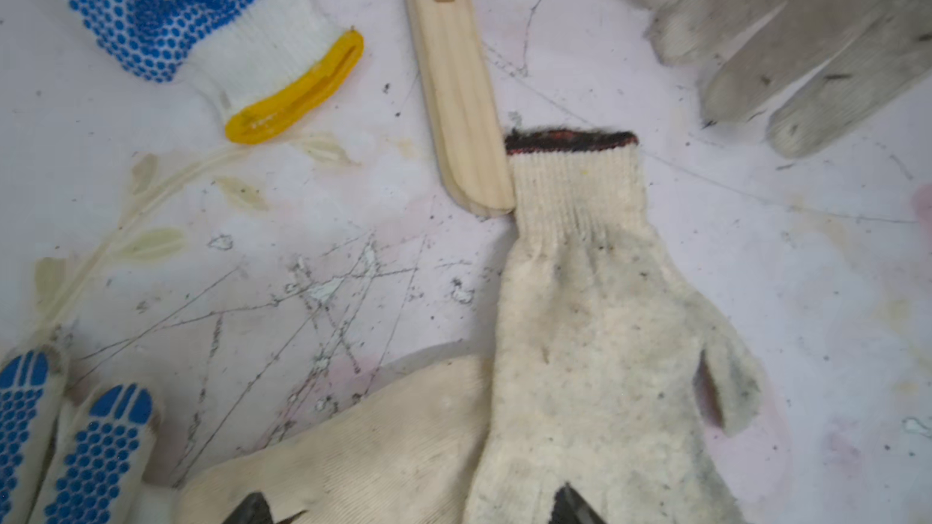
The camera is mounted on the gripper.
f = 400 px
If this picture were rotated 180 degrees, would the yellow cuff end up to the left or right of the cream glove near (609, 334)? right
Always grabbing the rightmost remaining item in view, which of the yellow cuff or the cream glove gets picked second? the yellow cuff
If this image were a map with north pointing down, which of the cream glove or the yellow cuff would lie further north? the cream glove
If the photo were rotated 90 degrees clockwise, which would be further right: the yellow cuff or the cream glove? the yellow cuff
